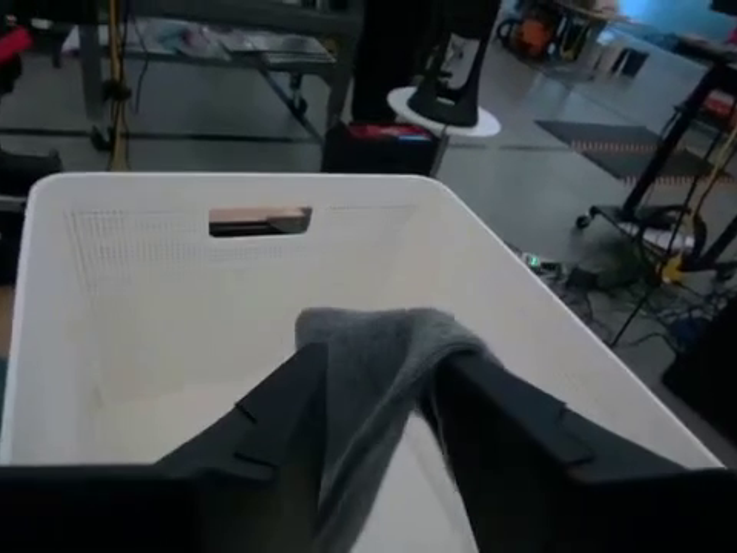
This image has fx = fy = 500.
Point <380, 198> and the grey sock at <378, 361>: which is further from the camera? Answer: point <380, 198>
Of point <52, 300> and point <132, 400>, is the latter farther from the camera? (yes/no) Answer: yes
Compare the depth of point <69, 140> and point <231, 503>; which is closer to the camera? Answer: point <231, 503>
